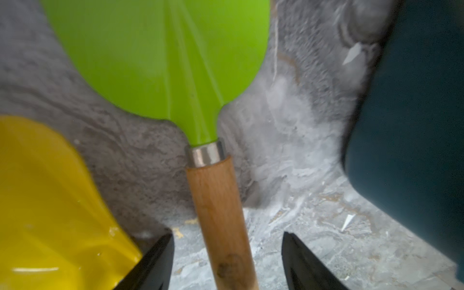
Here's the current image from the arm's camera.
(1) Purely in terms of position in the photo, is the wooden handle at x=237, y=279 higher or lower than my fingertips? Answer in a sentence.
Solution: In the photo, the wooden handle at x=237, y=279 appears lower than the fingertips.
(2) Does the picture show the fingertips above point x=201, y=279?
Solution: Yes.
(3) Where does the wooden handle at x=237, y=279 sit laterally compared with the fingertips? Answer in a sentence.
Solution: Taken left-right from the claw, the wooden handle is located 0.2 in right.
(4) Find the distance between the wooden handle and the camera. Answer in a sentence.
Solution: The photo places the wooden handle at a depth of 3.0 in.
